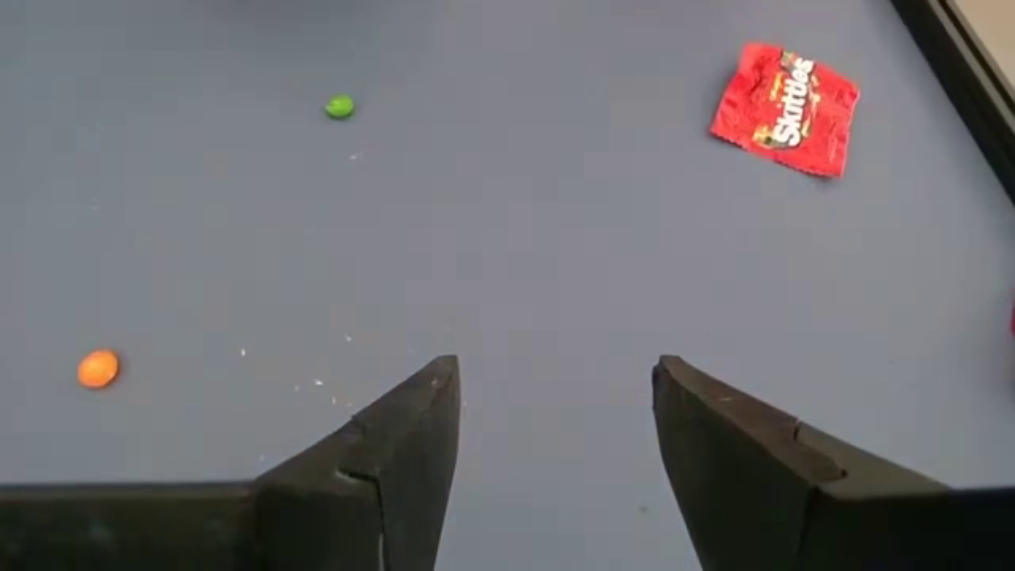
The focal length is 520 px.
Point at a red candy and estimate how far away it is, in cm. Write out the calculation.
Position in the image: (784, 118)
Edge pixels: (728, 85), (848, 131)
Apparent size = √((848 − 728)² + (131 − 85)²) = 129 px
Physical size ≈ 7.3 cm
Distance from the camera = focal length × physical size ÷ apparent size = 520 × 7.3 ÷ 129 = 29.4 cm
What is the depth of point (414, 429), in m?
0.071
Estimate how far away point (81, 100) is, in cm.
26.7
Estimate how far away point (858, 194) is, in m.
0.283
